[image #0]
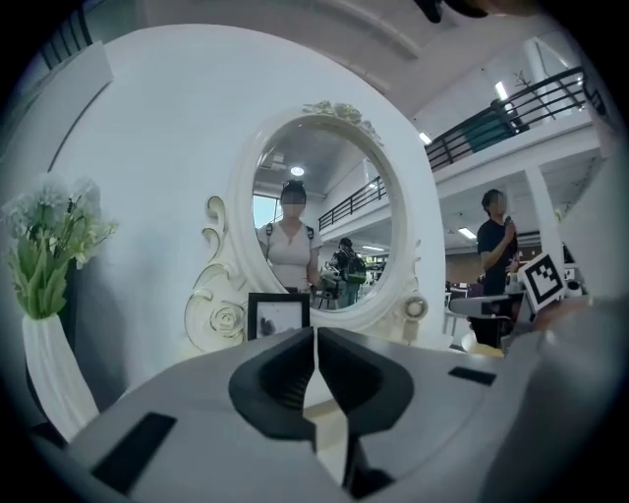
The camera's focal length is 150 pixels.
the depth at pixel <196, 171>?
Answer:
248 mm
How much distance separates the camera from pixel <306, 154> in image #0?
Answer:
407 mm
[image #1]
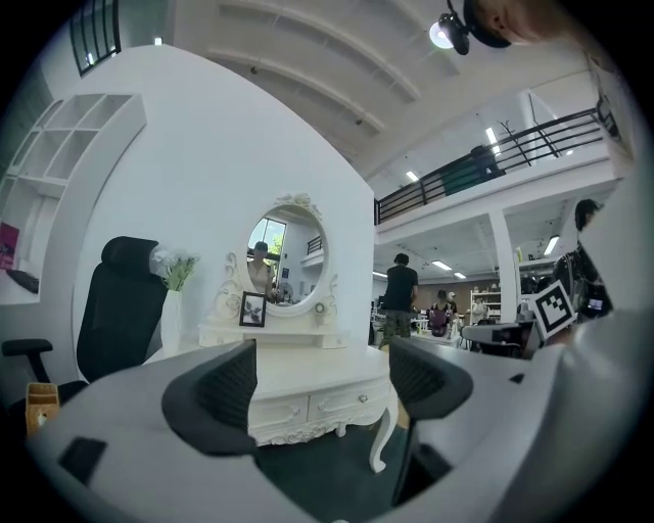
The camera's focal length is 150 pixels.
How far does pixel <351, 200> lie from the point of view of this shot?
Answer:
1199 mm
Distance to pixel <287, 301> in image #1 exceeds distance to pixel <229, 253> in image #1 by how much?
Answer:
174 mm
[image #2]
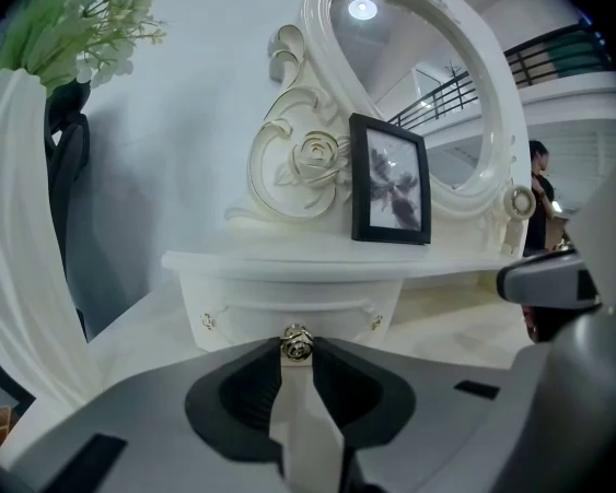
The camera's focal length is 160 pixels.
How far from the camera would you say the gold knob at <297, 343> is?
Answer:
103 mm
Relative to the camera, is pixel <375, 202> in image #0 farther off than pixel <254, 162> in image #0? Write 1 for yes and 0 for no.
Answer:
1
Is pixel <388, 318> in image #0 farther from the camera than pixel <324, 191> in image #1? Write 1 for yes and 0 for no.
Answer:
0
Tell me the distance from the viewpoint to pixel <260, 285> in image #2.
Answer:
104 mm
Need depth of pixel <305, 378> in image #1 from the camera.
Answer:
431 mm
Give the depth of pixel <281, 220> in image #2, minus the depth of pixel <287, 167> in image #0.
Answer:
-163 mm
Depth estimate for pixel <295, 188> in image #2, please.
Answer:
202 mm
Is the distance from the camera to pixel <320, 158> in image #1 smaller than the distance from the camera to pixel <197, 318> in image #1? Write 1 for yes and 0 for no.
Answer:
0
